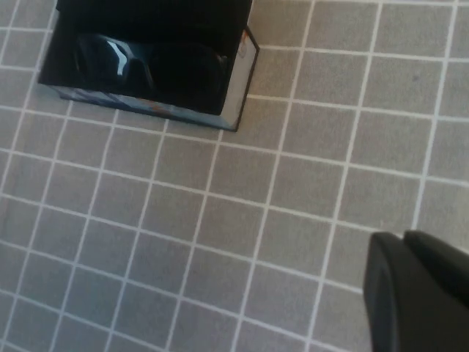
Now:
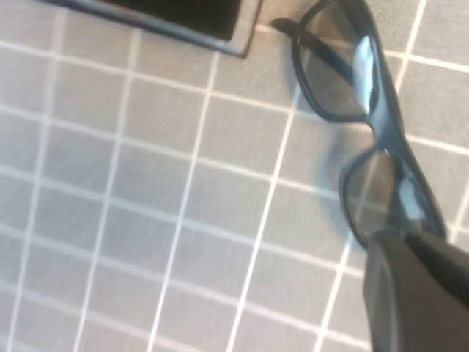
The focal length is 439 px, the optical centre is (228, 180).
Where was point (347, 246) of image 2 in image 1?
[327, 260]
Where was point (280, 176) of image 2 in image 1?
[271, 205]
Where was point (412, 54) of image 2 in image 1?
[366, 105]
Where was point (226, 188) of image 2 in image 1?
[227, 215]
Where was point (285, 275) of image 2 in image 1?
[276, 288]
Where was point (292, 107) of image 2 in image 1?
[278, 149]
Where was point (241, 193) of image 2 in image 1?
[239, 220]
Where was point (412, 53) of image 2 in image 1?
[366, 104]
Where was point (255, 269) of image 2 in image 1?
[251, 284]
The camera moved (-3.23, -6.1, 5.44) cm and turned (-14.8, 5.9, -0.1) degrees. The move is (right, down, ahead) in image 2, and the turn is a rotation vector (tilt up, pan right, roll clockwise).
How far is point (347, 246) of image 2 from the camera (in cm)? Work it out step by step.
Match in image 1: (327, 260)
Lens distortion: small
With the camera's turn undone = (327, 260) rotated by (14.8, -5.9, 0.1) degrees = (279, 145)
Shift in y = 145 - 246 = -101 px
Pixels from centre = 145 - 180 = -35 px
Depth = (focal length * move down - pixels from centre * move ahead) / shift = (439 * (-6.1) - (-35) * 5.44) / (-101) = (-2677.9 - (-190.4)) / (-101) = -2487.5 / (-101) = 24.6 cm
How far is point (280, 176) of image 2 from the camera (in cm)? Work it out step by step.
Match in image 1: (271, 205)
Lens distortion: small
With the camera's turn undone = (271, 205) rotated by (14.8, -5.9, 0.1) degrees = (226, 90)
Shift in y = 90 - 176 = -86 px
Pixels from centre = 90 - 180 = -90 px
Depth = (focal length * move down - pixels from centre * move ahead) / shift = (439 * (-6.1) - (-90) * 5.44) / (-86) = (-2677.9 - (-489.6)) / (-86) = -2188.3 / (-86) = 25.4 cm
